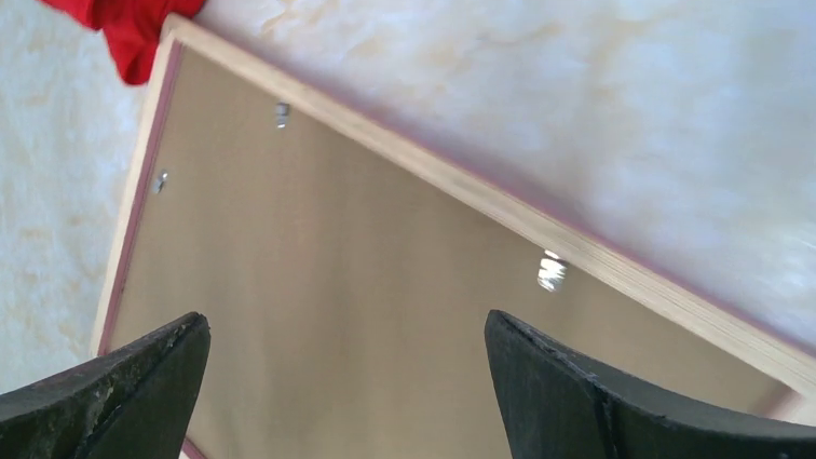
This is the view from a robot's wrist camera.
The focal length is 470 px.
Q: Would you say the hardboard backing at [343, 270] is less than 89mm from the gripper's fingertips? (Y/N)
A: N
Q: Which way to the small metal clip at [554, 267] from the tool tip, left or right?
A: right
Q: In this picture, how far from the camera is the small metal clip at [554, 267]?
A: 246mm
